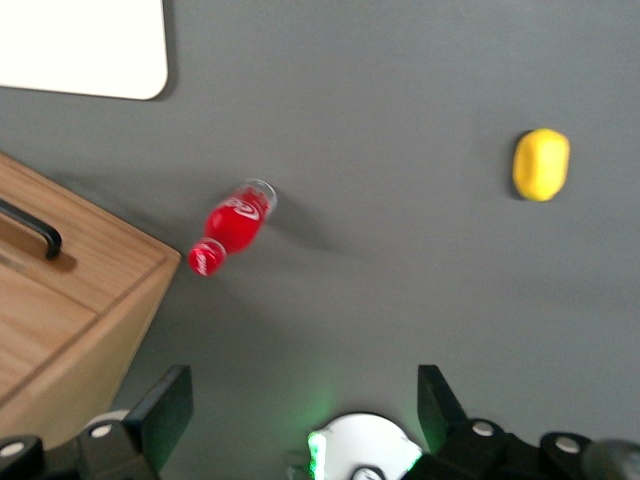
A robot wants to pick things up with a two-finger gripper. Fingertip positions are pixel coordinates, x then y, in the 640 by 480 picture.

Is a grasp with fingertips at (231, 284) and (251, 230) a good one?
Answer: No

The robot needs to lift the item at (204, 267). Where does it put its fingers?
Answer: [[192, 232], [235, 263]]

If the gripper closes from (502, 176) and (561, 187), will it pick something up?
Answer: Yes

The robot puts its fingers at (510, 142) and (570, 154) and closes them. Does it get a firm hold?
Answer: Yes

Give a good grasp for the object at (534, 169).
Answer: [[526, 200], [549, 124]]

